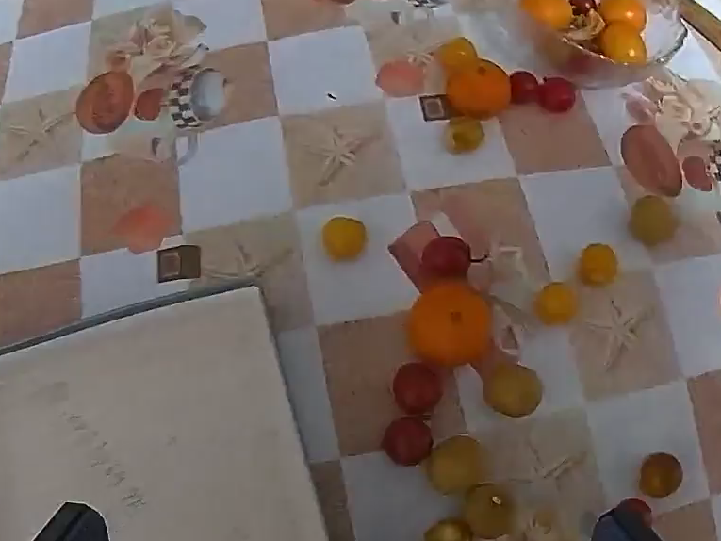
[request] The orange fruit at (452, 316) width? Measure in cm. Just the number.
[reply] 3.9
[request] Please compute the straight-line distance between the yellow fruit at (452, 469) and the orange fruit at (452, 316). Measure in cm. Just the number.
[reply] 6.9
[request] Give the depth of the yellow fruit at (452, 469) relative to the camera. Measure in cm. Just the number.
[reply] 25.0
